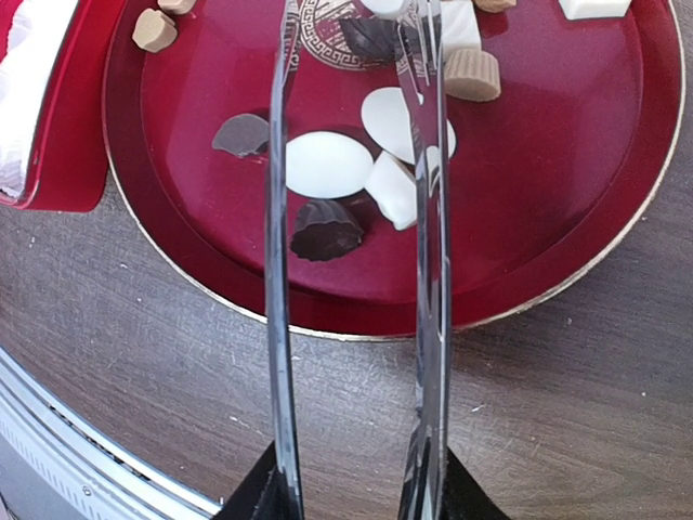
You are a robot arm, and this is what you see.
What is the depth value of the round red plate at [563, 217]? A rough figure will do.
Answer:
14 centimetres.
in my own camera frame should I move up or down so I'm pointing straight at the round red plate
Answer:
Up.
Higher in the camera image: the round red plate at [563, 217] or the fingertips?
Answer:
The round red plate at [563, 217] is higher in the camera image.
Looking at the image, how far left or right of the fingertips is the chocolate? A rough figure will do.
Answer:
Left by 1 centimetre.
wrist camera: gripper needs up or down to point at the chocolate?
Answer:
Up.
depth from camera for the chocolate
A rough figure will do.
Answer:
14 centimetres.
